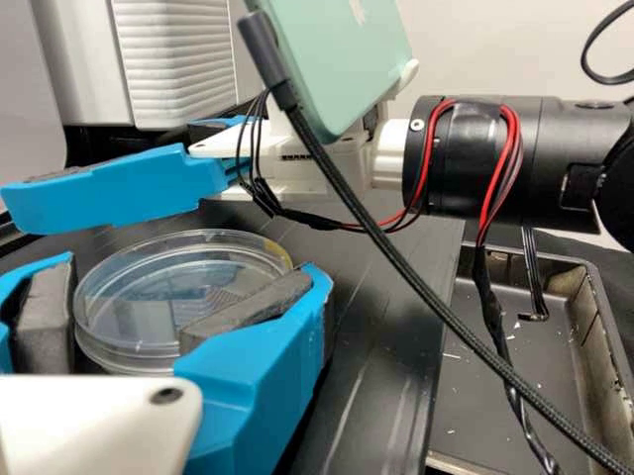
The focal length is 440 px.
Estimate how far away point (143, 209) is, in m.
0.223
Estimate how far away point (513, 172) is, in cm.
16.3
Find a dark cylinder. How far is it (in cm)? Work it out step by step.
Location: (571, 136)
Endpoints: (517, 224), (531, 97)
Apparent size = √((531 - 517)² + (224 - 97)²) = 128 px
Real size ≈ 5.0 cm
Distance from the camera = focal length · real size / apparent size = 440 · 5.0 / 128 = 17.2 cm
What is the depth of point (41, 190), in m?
0.212
